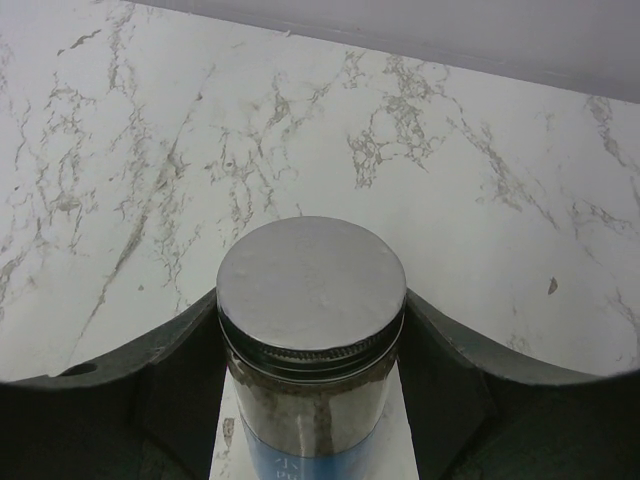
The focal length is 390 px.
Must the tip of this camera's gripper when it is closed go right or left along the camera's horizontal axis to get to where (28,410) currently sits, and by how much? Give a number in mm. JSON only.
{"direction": "left", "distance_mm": 32}

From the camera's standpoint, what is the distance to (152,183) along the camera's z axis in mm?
294

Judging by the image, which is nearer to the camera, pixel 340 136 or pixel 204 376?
pixel 204 376

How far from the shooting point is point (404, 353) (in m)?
0.127

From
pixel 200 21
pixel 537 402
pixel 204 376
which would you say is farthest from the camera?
pixel 200 21

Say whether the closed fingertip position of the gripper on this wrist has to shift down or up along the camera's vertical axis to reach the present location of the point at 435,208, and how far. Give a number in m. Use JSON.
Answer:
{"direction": "up", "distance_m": 0.044}

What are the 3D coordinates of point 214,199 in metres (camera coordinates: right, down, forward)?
(-0.077, -0.030, 0.288)

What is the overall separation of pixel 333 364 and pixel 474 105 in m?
0.287

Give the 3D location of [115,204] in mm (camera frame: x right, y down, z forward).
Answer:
(-150, -27, 288)

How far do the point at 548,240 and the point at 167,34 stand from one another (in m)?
0.362

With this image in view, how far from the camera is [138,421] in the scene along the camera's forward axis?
69mm

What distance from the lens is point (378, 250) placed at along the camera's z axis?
130 mm

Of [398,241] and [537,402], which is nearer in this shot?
[537,402]

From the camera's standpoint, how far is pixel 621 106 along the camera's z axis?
0.318 meters

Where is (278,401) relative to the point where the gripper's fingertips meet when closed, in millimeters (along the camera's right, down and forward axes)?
(-10, 27, -33)

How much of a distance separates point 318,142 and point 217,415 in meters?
0.229

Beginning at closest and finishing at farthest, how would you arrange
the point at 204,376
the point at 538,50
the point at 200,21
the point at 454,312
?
the point at 204,376
the point at 454,312
the point at 538,50
the point at 200,21

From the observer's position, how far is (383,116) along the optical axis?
0.316 meters

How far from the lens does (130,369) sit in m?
0.075

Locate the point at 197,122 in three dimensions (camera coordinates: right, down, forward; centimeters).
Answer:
(-9.8, -9.5, 31.5)

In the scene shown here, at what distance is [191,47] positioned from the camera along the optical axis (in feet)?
1.132

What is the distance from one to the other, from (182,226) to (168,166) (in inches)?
2.10

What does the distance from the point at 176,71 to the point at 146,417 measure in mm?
330

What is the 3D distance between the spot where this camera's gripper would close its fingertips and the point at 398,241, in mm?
140

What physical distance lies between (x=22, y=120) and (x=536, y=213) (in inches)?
16.14

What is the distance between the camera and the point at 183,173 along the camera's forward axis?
0.297 metres

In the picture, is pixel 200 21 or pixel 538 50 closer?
pixel 538 50
